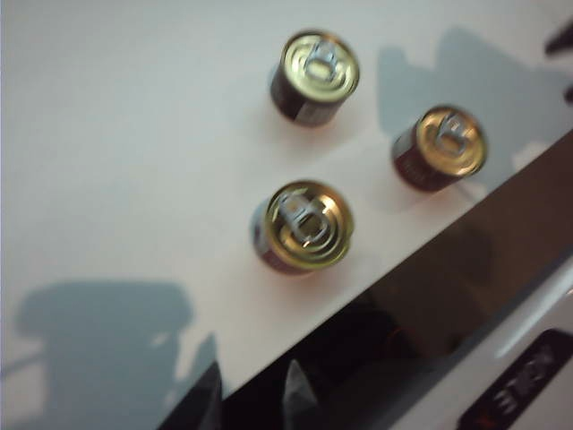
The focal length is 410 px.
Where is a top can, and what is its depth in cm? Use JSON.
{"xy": [319, 64], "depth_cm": 26.6}
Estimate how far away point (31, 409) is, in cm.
20.2
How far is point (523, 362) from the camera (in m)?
0.286
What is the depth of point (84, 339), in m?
0.217
